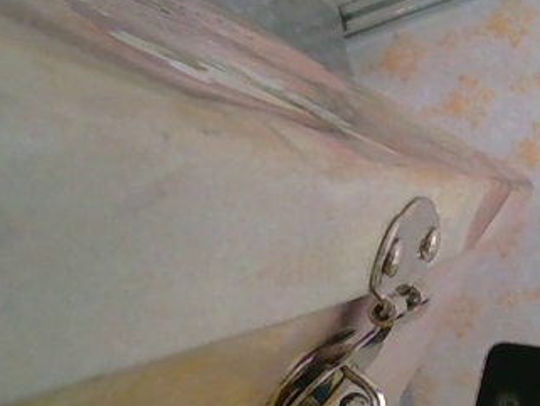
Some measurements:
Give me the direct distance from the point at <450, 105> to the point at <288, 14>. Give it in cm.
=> roughly 23.4 centimeters
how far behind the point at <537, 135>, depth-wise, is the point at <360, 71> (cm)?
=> roughly 10.6 centimeters
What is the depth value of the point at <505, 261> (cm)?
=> roughly 65.1 centimeters
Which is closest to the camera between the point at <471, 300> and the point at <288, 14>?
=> the point at <288, 14>
